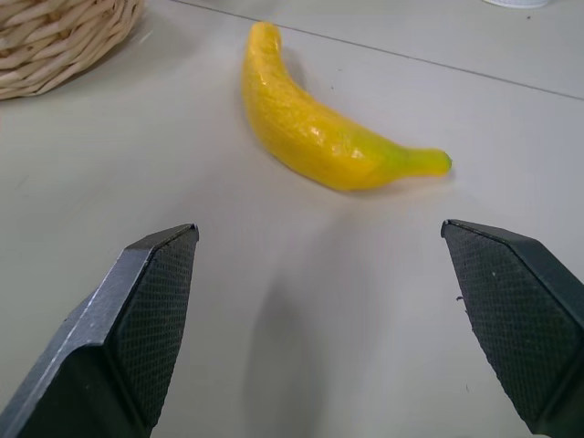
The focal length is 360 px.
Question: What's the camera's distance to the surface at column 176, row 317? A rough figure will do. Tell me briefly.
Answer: Close to 8 centimetres.

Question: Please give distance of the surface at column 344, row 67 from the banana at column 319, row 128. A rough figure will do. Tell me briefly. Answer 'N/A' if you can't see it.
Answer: About 10 centimetres apart.

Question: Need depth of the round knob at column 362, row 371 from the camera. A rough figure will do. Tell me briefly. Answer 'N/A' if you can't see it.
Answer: N/A

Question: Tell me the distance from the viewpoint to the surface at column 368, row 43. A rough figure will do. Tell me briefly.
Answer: Estimated at 26 centimetres.

